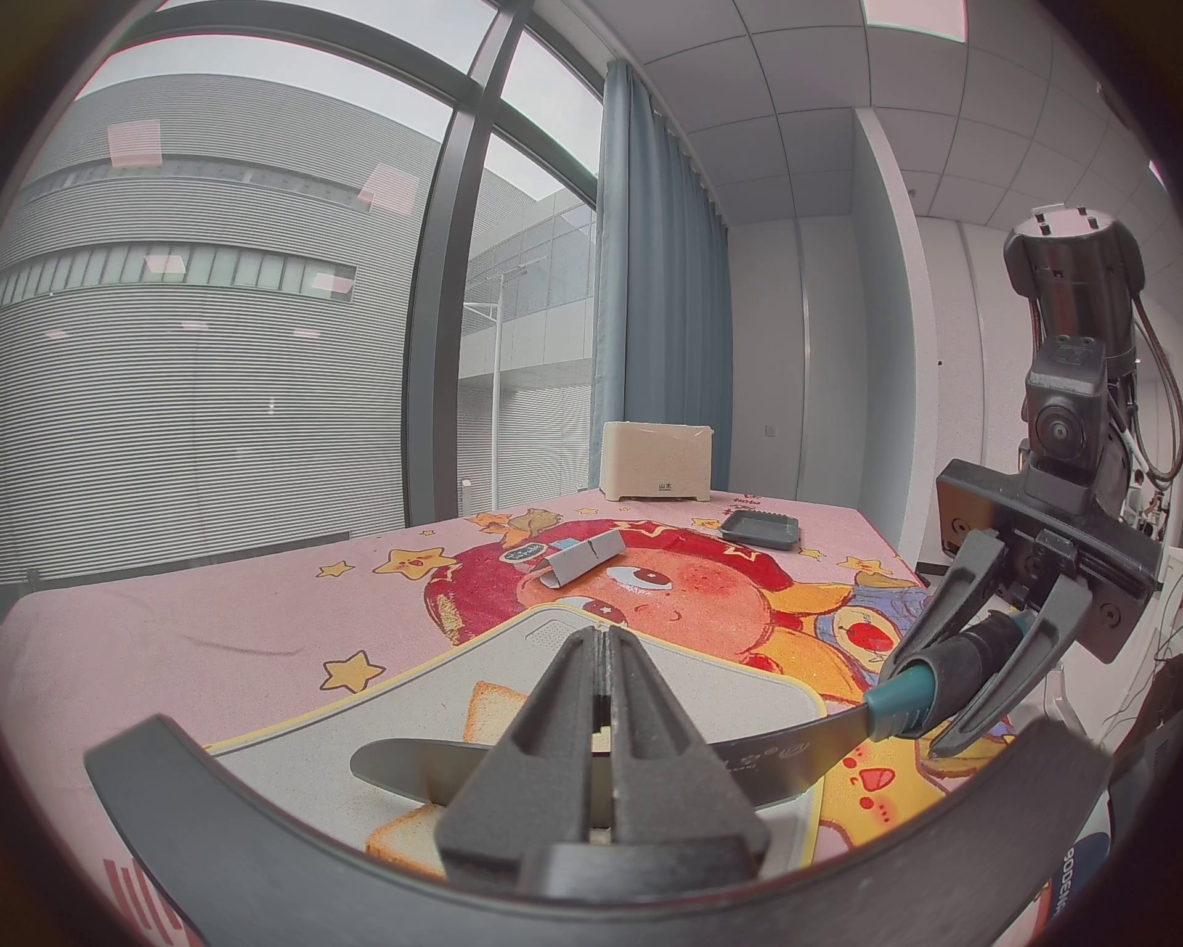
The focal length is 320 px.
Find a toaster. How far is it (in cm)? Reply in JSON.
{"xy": [647, 462], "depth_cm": 65.3}
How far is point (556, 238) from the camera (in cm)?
108.6
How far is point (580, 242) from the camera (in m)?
1.194
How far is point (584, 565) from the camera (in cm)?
30.5
